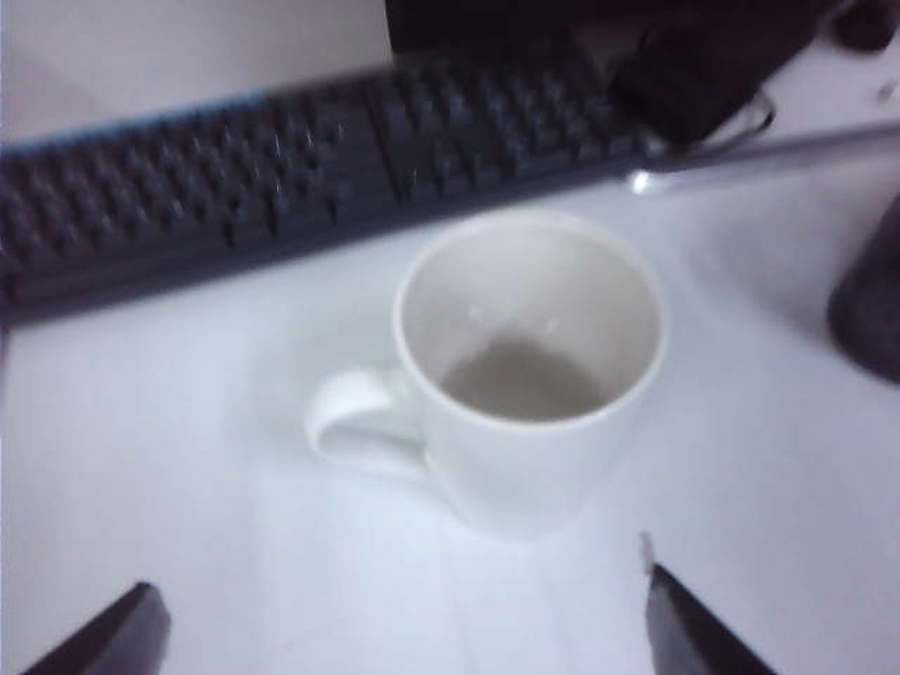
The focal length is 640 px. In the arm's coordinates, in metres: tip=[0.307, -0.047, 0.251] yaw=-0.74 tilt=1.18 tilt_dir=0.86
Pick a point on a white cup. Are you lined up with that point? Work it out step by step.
White cup: at (528, 373)
Spot straight below the gripper: below the picture
Gap right in the picture ≈ 0.031 m
Gap up in the picture ≈ 0.137 m
Picture right, in the arm's axes = (cos(yaw), sin(yaw)) = (cos(-0.74), sin(-0.74)) = (0.738, -0.674)
Picture up, in the arm's axes = (-sin(yaw), cos(yaw)) = (0.674, 0.738)
Move = gap right × picture right + gap up × picture up = 0.031 × (0.738, -0.674) + 0.137 × (0.674, 0.738) = (0.115, 0.080) m
New position = tip + move = (0.307, -0.047) + (0.115, 0.080) = (0.422, 0.033) m
Length of the move = √(0.115² + 0.080²) = 0.140 m
Lined up (within 0.02 m)? 0.140 ≥ 0.02, so no
